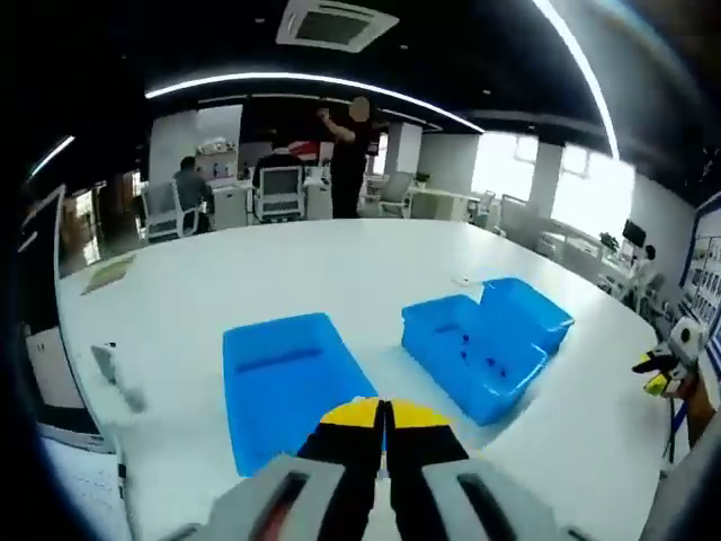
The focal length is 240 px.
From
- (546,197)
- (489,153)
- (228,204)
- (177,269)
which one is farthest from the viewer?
(489,153)

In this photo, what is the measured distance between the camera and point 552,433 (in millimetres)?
185

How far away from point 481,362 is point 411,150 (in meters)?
6.376

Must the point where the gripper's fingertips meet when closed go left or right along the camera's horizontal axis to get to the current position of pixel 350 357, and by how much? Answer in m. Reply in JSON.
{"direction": "left", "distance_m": 0.022}

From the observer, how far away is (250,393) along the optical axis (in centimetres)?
20.8

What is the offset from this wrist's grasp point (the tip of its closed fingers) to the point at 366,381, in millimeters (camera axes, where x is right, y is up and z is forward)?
(-7, -24, 65)

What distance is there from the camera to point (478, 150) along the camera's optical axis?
14.206ft

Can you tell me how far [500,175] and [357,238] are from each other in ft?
16.109

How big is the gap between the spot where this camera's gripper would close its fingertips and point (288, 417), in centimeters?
13.0

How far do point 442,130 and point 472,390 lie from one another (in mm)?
6516

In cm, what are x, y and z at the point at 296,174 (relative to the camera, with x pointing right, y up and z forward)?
(-81.5, 119.2, 208.4)

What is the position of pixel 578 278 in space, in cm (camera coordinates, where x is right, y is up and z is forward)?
(85.0, 5.7, 73.6)

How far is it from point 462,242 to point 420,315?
626mm

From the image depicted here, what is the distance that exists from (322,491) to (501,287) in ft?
1.546

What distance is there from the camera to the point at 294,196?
219.8cm

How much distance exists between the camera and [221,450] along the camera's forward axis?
5.76 inches

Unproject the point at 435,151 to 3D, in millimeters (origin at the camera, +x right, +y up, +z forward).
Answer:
(1499, 3649, 5251)

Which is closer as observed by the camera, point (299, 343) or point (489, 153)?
point (299, 343)

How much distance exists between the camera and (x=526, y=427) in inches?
7.85

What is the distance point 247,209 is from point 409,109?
13.325ft

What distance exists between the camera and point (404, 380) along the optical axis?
10.34 inches

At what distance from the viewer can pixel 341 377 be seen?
235 millimetres

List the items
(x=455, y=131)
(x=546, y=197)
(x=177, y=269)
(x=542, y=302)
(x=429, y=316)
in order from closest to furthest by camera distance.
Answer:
(x=429, y=316) < (x=542, y=302) < (x=177, y=269) < (x=546, y=197) < (x=455, y=131)

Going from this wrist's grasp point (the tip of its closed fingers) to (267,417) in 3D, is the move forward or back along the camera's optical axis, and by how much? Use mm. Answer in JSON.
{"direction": "forward", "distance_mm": 65}

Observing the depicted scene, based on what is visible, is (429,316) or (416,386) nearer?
(416,386)

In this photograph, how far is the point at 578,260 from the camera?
152.6cm
